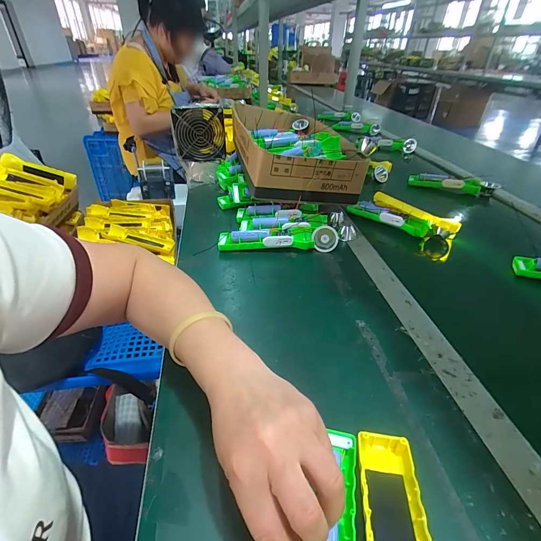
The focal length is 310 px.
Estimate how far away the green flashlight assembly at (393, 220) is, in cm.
62.9
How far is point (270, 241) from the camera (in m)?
0.532
